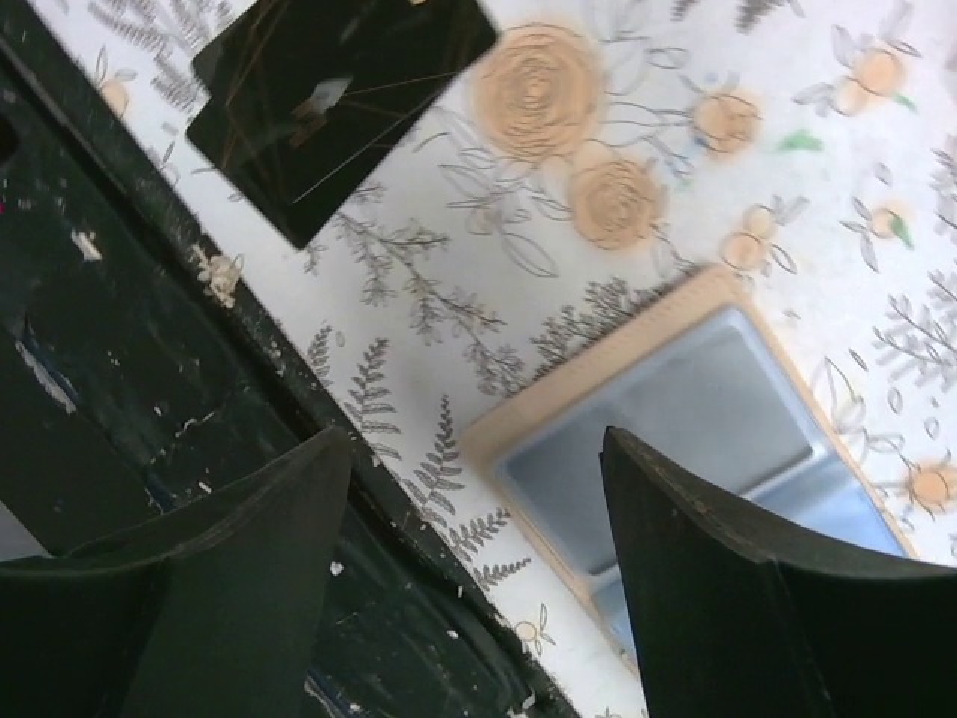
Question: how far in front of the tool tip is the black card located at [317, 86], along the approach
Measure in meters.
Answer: 0.104 meters

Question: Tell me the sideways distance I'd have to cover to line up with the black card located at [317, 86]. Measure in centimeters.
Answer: left 5.0 centimeters

